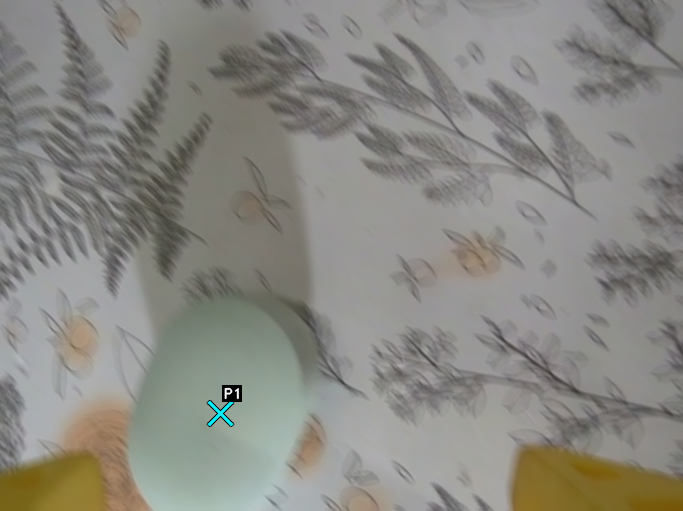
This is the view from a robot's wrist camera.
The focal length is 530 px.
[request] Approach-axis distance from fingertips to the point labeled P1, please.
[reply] 2.2 cm.
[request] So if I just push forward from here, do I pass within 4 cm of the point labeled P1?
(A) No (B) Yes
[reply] (B) Yes
